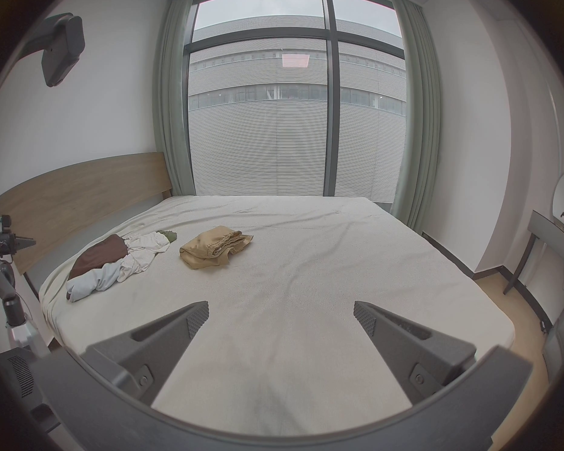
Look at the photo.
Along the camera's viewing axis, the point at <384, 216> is 0.944 metres out.
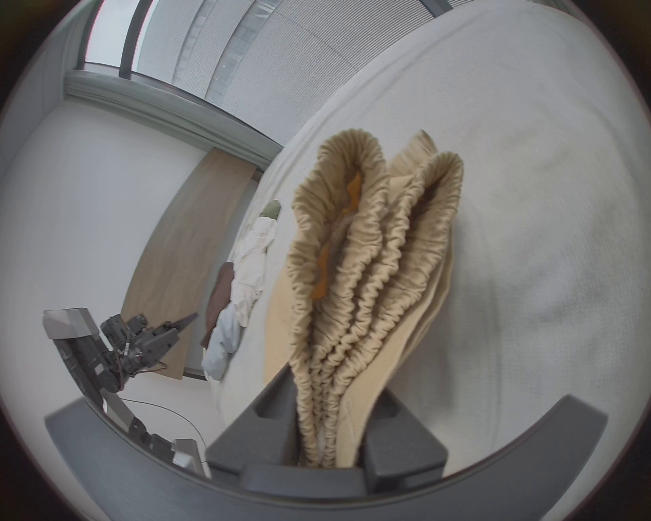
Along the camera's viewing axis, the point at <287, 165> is 0.648 metres out.
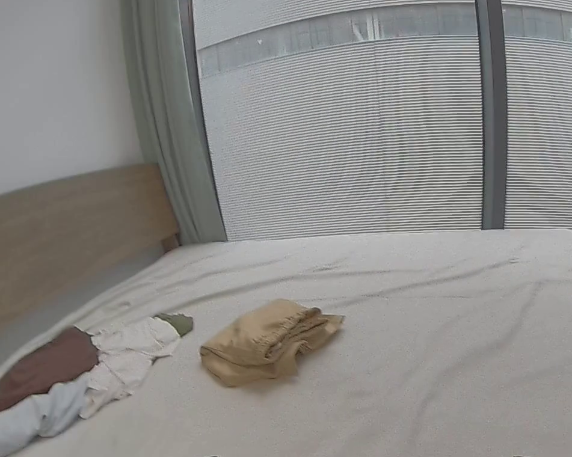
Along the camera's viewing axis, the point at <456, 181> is 1.329 metres out.
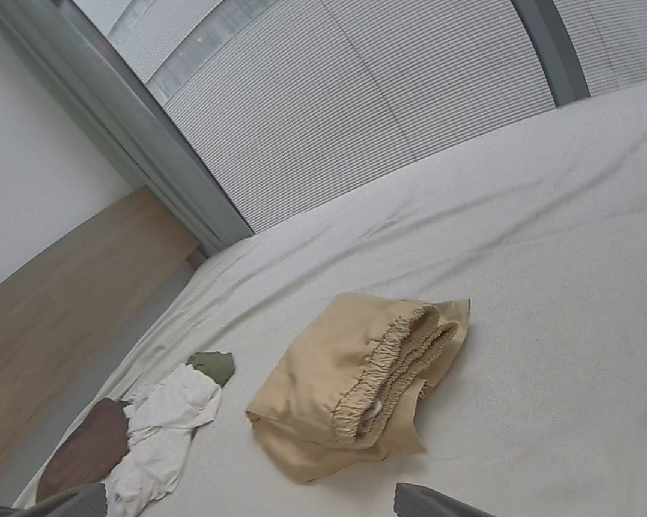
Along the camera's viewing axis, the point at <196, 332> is 0.744 metres out.
